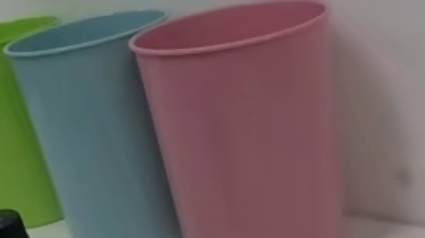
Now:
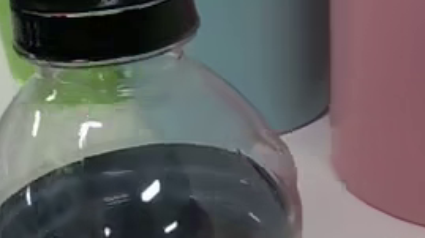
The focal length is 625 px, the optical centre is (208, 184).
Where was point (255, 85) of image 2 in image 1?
[139, 222]
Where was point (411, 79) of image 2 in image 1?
[204, 219]
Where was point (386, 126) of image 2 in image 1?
out of view
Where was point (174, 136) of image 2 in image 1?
out of view
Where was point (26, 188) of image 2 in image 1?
out of view
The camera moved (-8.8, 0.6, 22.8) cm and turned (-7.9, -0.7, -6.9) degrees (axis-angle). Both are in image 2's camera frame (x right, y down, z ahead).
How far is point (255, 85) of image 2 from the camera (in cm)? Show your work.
Same point in image 1: (139, 222)
Lens distortion: small
With the camera's turn undone = (139, 222) rotated by (7.9, 0.7, 6.9) degrees = (148, 128)
Shift in x = 148 - 255 = -107 px
Pixels from centre = 148 - 208 = -60 px
Depth = (focal length * move right - pixels from centre * move ahead) / shift = (625 * (-8.8) - (-60) * 22.8) / (-107) = (-5500 - (-1368)) / (-107) = -4132 / (-107) = 38.6 cm
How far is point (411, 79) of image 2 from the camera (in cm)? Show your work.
Same point in image 1: (204, 219)
Lens distortion: small
With the camera's turn undone = (204, 219) rotated by (7.9, 0.7, 6.9) degrees = (213, 133)
Shift in x = 213 - 411 = -198 px
Pixels from centre = 213 - 208 = 5 px
Depth = (focal length * move right - pixels from centre * move ahead) / shift = (625 * (-8.8) - 5 * 22.8) / (-198) = (-5500 - 114) / (-198) = -5614 / (-198) = 28.4 cm
